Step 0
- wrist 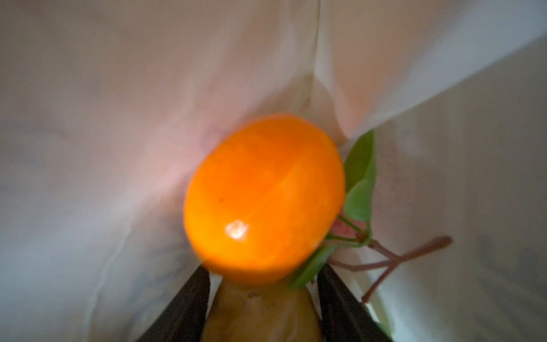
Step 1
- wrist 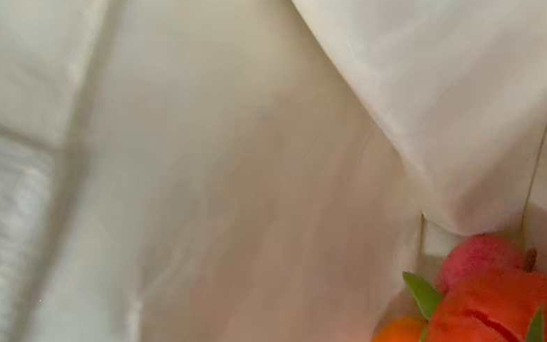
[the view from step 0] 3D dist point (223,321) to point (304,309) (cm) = 3
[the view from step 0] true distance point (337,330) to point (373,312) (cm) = 8
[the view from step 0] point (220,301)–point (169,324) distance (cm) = 2
